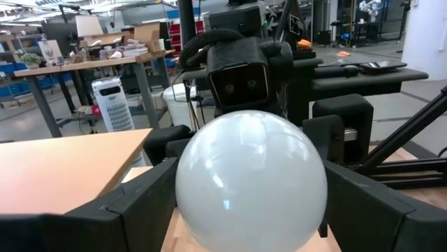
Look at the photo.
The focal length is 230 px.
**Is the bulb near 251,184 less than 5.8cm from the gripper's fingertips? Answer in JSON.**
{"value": true}

